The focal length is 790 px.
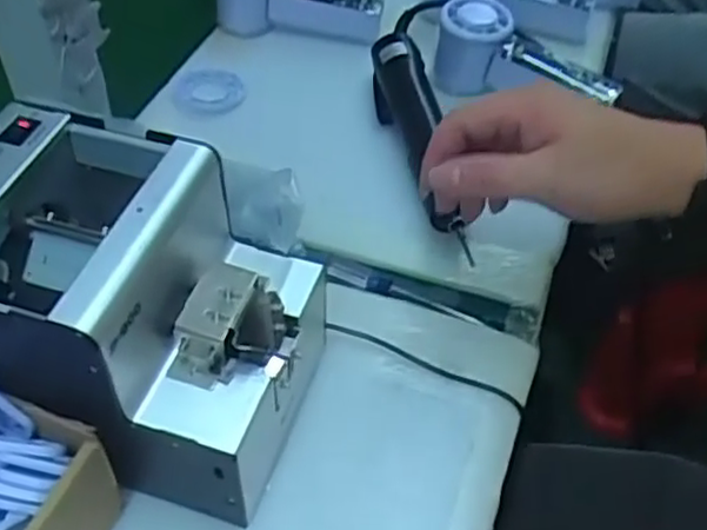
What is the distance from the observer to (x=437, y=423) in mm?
456

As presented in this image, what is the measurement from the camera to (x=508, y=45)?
637 millimetres

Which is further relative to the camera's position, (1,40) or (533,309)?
(533,309)

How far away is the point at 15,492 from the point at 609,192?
1.081 feet

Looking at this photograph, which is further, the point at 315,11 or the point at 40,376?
the point at 315,11

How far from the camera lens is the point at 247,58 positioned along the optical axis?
68.7 centimetres

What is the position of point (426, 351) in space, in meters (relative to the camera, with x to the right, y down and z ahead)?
(0.044, 0.053, 0.483)

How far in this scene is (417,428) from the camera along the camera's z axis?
0.46m

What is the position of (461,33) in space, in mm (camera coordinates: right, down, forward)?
(84, -181, 629)

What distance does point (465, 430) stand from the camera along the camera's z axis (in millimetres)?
454

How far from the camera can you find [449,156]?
45.0cm

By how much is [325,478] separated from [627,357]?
38.47 inches

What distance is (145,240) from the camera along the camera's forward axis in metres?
0.35

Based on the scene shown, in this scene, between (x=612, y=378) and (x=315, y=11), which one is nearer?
(x=315, y=11)

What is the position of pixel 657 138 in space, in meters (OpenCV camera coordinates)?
(0.159, -0.066, 0.427)

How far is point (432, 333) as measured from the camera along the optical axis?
0.49 metres

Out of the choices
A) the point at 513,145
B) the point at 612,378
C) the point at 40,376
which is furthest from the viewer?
the point at 612,378

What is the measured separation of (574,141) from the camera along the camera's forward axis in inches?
16.70

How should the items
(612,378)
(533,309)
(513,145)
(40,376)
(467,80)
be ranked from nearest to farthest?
(40,376) → (513,145) → (533,309) → (467,80) → (612,378)

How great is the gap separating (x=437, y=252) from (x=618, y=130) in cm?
16.0

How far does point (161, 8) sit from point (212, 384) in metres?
0.70

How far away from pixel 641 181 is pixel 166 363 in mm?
264

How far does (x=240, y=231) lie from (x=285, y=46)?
329 millimetres
